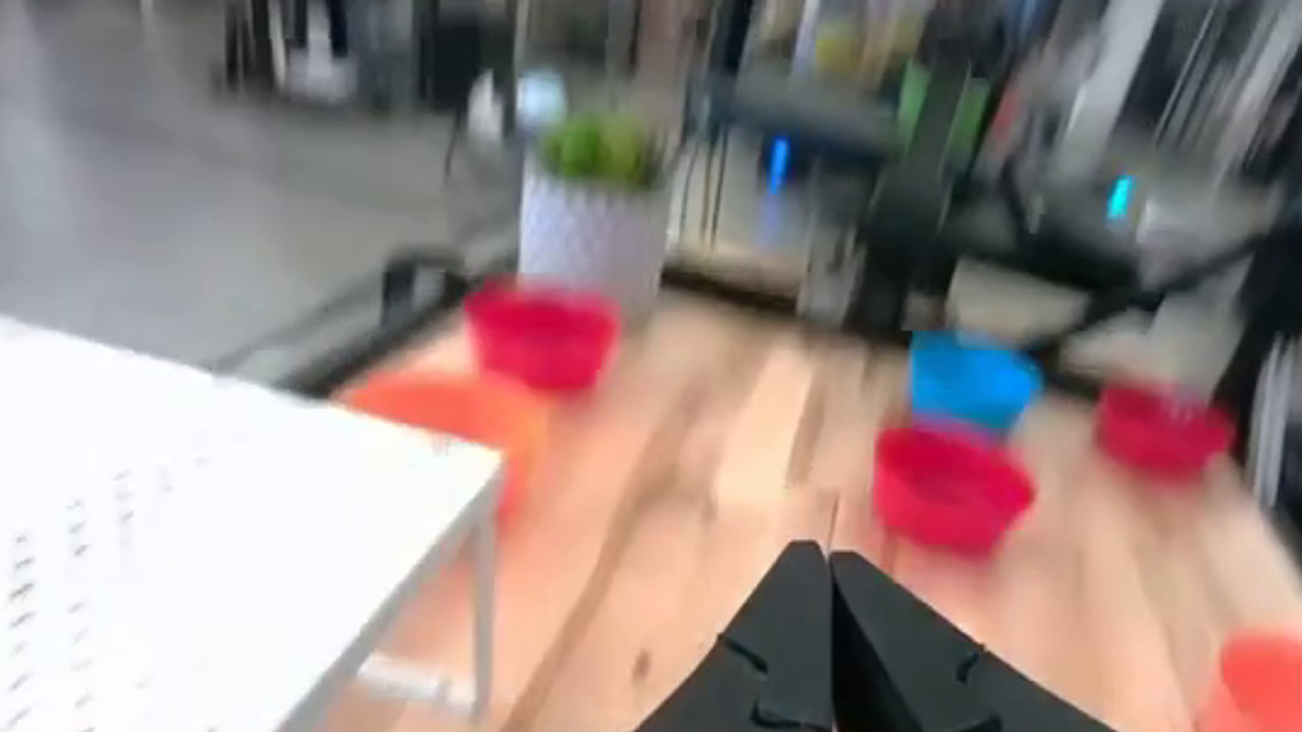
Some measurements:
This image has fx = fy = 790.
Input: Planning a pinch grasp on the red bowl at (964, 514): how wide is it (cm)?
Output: Roughly 9.9 cm.
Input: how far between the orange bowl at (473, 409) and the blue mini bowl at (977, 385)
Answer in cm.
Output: Roughly 38.0 cm in a straight line.
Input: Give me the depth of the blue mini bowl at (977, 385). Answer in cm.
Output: Close to 63.2 cm.
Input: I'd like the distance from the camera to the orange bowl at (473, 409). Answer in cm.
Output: 47.9 cm from the camera.
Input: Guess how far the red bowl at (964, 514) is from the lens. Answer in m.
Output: Close to 0.464 m.
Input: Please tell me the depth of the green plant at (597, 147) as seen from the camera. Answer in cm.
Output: Roughly 68.8 cm.
